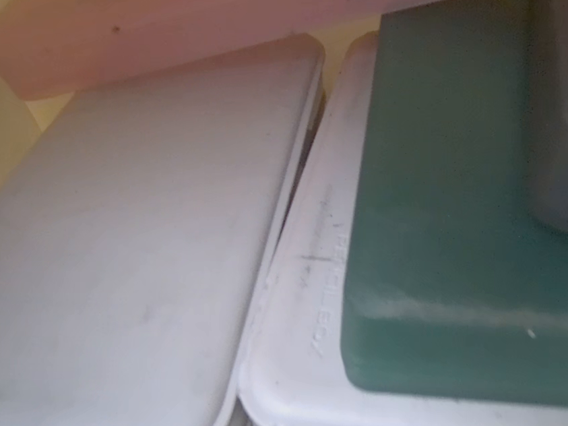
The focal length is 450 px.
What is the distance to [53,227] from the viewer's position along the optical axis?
0.180m

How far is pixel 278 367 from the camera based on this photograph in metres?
0.128

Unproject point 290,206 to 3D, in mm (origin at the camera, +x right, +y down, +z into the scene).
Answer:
(4, -1, 167)

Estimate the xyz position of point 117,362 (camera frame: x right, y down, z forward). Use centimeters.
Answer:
(-4.6, 4.1, 14.1)

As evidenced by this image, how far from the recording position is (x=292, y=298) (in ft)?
0.458

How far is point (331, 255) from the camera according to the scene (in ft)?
0.480

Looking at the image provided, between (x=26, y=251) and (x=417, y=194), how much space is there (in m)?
0.130

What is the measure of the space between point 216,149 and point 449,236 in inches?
4.09

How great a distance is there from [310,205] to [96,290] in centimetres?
7.0

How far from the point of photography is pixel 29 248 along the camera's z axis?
0.579ft

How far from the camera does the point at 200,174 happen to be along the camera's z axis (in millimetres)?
183

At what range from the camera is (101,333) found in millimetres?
148

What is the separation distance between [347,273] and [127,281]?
0.076 meters

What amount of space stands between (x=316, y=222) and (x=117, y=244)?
65 millimetres

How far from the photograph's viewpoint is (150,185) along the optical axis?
7.23 inches

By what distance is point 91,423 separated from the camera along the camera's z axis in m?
0.132

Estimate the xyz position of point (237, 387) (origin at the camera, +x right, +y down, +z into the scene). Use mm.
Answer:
(-13, 47, 132)

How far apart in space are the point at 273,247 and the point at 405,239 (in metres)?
0.053
